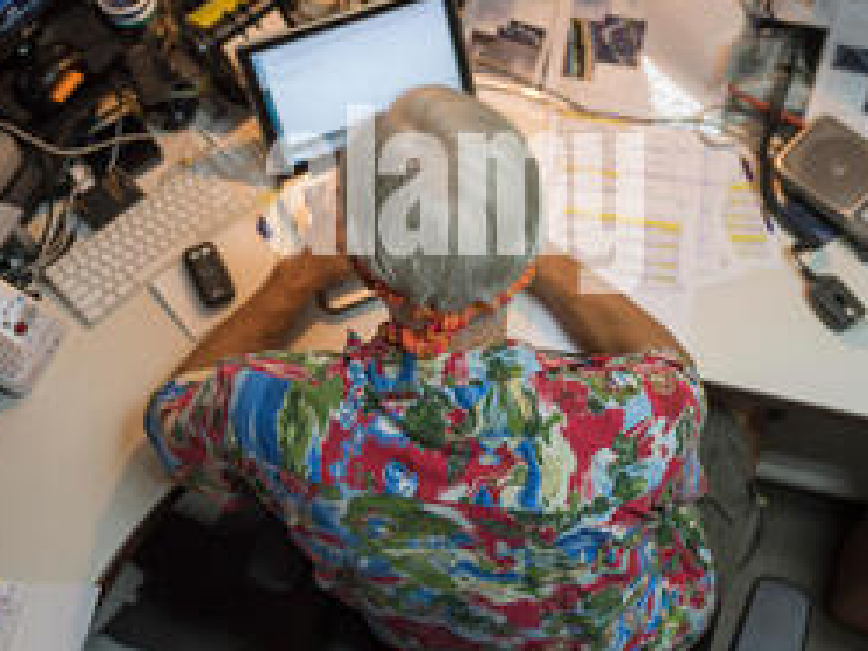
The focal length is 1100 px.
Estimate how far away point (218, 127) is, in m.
1.388
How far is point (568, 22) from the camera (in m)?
1.429
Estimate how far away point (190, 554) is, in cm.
164.9
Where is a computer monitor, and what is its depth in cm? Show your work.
Location: (351, 71)
Edge pixels: (260, 113), (456, 19)
Apparent size = sqrt((456 - 260)**2 + (113 - 19)**2) = 217 px
True size ~ 25.1 cm
Distance = focal length * true size / apparent size = 1100 * 25.1 / 217 = 127.2 cm
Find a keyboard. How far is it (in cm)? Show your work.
Location: (159, 229)
Edge pixels: (64, 299), (260, 155)
Apparent size = sqrt((260 - 64)**2 + (299 - 155)**2) = 243 px
True size ~ 28.3 cm
Distance = focal length * true size / apparent size = 1100 * 28.3 / 243 = 128.1 cm
